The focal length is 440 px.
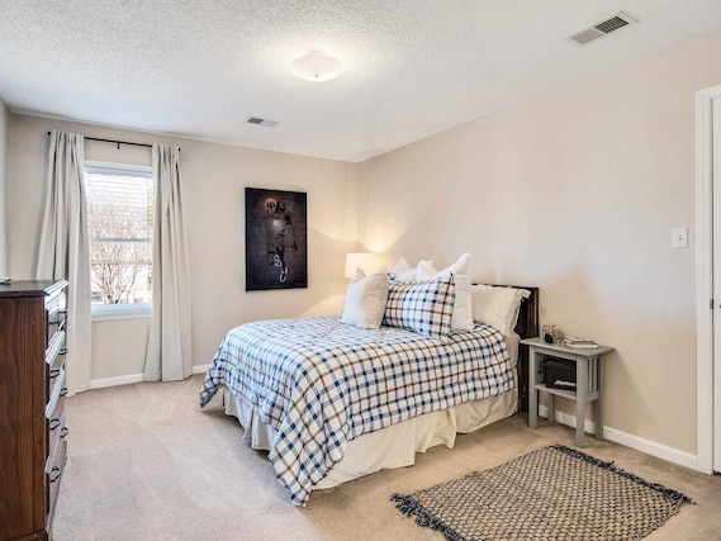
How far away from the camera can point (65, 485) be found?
7.51 feet

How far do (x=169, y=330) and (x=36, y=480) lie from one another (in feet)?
8.98

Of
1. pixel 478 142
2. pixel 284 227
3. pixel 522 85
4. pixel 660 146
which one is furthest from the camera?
pixel 284 227

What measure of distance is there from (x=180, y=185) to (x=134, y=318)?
139cm

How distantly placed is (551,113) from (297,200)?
9.45 feet

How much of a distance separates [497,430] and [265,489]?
5.45 feet

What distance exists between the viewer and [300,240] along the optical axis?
5.18 metres

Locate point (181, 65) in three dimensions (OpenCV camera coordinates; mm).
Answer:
(-1152, -1323, 2794)

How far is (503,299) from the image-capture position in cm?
336

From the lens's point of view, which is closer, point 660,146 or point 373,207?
point 660,146

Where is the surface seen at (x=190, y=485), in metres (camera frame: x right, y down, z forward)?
(-0.90, 1.15, 2.31)

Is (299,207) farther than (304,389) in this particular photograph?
Yes

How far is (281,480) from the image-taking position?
7.05ft

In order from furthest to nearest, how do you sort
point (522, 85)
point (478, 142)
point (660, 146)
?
point (478, 142) → point (522, 85) → point (660, 146)

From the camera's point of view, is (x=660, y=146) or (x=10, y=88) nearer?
(x=660, y=146)

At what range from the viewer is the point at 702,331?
8.13ft

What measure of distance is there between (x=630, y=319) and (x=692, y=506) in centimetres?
109

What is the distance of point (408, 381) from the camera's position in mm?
2584

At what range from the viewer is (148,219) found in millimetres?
4374

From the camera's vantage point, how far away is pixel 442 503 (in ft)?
6.95

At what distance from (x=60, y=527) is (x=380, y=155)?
172 inches

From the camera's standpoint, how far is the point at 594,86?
300 cm

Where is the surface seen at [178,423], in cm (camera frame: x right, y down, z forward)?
(-134, 112, 317)
